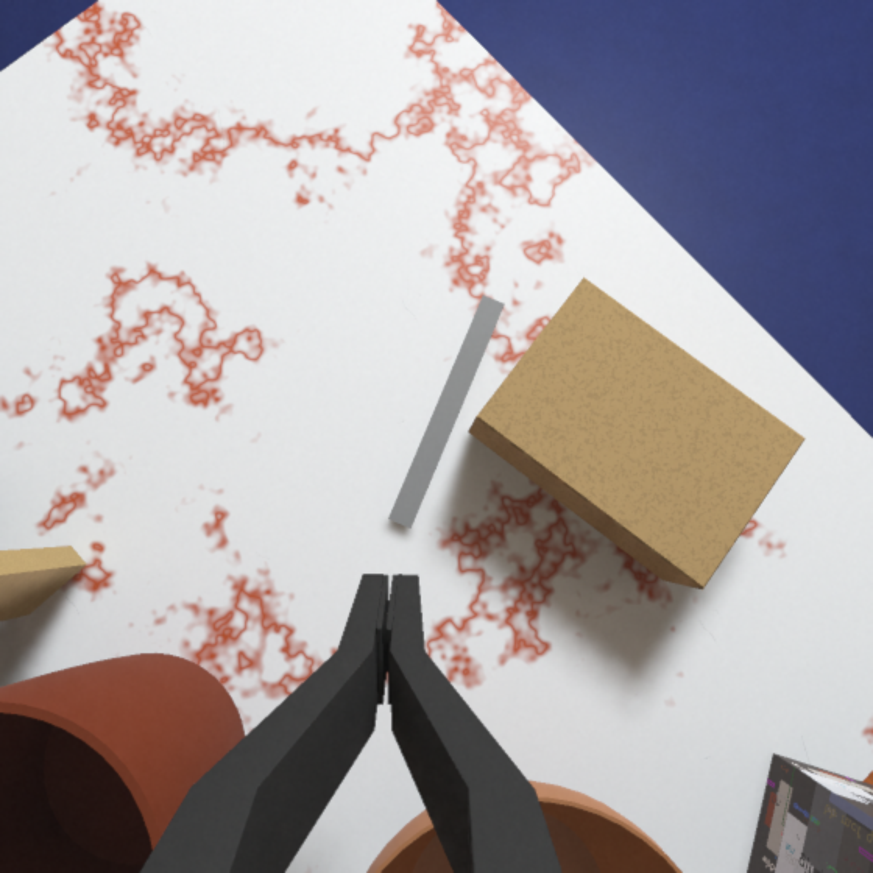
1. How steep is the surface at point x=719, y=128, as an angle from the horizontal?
About 0 degrees
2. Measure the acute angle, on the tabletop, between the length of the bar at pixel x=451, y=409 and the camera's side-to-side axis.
About 67 degrees
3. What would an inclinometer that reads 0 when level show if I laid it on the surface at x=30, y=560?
About 90 degrees
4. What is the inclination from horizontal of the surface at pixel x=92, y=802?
About 0 degrees
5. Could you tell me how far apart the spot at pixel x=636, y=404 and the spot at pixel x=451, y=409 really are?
About 6.9 centimetres
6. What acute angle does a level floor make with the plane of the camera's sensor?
About 8 degrees
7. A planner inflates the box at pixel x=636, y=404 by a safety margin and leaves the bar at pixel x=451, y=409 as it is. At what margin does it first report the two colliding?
About 0.6 centimetres
